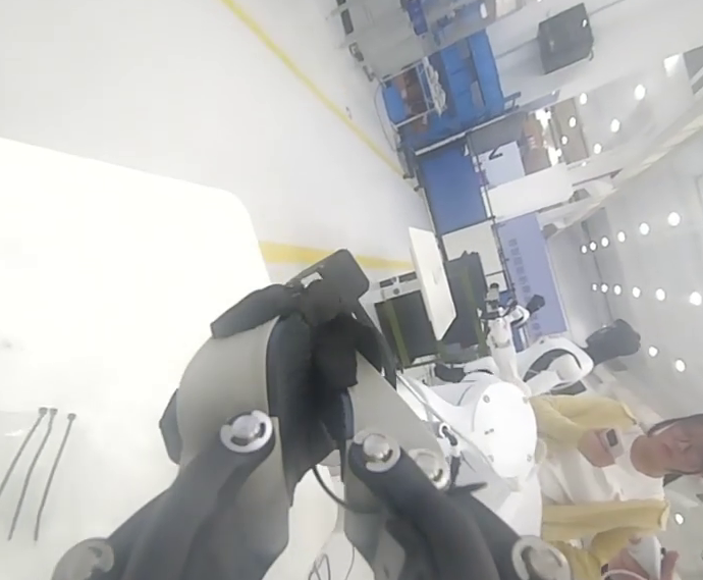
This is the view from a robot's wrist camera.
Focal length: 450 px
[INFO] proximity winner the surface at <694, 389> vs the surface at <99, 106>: surface at <99, 106>
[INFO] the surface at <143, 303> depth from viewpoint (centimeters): 50
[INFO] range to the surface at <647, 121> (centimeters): 683
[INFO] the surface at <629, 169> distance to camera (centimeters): 709
